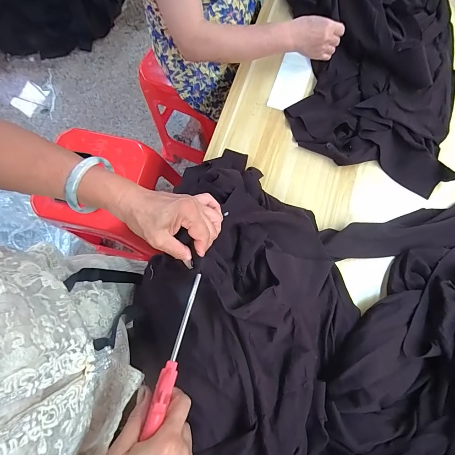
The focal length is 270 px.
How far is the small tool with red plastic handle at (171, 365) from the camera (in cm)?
29.6
